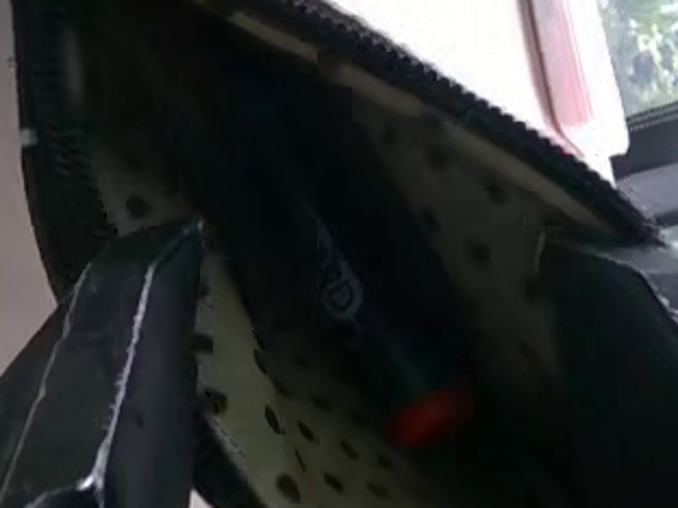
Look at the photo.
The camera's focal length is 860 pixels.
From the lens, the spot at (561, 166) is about 8.7 cm away.
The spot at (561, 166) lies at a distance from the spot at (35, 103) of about 5.5 cm.
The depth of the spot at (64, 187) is 9.0 cm.
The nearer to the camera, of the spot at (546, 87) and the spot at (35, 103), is the spot at (35, 103).
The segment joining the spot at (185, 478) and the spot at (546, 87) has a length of 47.6 cm.
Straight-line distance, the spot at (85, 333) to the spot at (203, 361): 2.7 cm.
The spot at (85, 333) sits 6.8 cm from the camera.
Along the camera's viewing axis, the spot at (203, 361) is 9.4 cm out.
